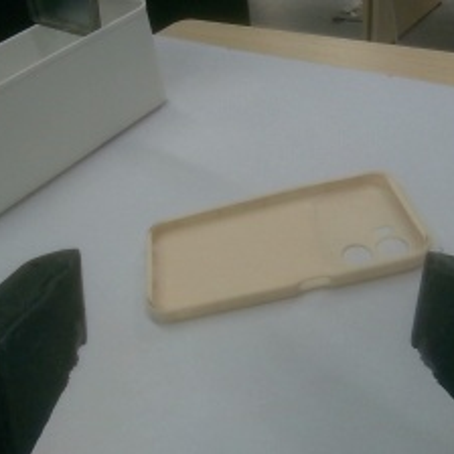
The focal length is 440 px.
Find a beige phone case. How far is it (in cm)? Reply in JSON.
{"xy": [329, 234], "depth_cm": 27.9}
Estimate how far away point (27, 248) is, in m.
0.337
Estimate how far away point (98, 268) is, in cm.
30.6
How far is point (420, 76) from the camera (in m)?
0.424
